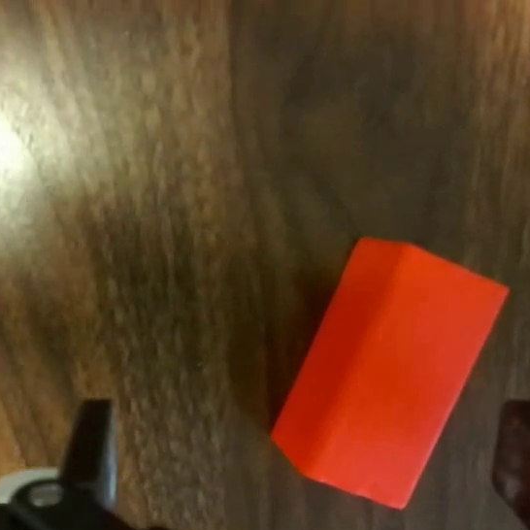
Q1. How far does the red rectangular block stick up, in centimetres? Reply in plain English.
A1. It's 3.2 centimetres tall.

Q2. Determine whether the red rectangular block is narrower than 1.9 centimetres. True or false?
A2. false

